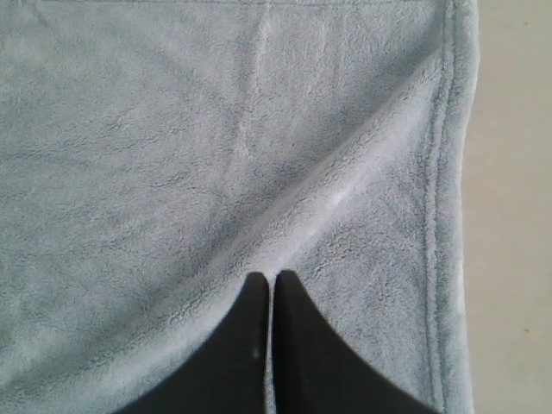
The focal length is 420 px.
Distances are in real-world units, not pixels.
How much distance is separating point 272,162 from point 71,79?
0.175m

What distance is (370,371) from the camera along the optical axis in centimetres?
7.2

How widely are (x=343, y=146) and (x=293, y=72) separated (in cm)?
7.0

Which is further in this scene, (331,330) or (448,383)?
(448,383)

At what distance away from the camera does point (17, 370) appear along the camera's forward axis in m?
0.280

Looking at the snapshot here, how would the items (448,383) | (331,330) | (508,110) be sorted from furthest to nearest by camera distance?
(508,110), (448,383), (331,330)

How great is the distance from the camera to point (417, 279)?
270 mm

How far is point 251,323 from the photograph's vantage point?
0.286ft

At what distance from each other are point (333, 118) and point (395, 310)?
0.136 meters

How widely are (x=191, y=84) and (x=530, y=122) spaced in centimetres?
24.2

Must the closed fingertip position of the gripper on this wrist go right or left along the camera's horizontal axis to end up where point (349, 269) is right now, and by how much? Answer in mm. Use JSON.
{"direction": "right", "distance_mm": 49}

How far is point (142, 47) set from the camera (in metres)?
0.338

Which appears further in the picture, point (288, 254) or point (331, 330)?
point (288, 254)

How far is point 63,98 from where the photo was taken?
332 mm

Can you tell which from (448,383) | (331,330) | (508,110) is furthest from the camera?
(508,110)

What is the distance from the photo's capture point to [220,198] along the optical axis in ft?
0.976

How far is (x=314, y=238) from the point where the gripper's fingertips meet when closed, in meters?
0.165

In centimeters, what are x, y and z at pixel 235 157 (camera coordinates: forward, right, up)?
(30.5, -2.8, 2.2)

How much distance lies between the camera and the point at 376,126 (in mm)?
300

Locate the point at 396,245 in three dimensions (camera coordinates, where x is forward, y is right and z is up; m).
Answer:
(0.277, 0.079, -0.037)

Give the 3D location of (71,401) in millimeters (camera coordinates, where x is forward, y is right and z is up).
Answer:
(272, -129, -135)

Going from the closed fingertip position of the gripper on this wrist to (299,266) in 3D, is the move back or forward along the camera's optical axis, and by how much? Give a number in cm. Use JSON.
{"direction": "forward", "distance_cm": 16.0}

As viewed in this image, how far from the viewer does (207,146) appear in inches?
12.18

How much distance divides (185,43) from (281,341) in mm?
295

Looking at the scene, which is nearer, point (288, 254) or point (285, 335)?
point (285, 335)

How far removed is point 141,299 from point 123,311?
0.046 feet

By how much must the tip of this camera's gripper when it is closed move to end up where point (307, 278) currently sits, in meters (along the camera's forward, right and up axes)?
(0.157, 0.022, -0.027)
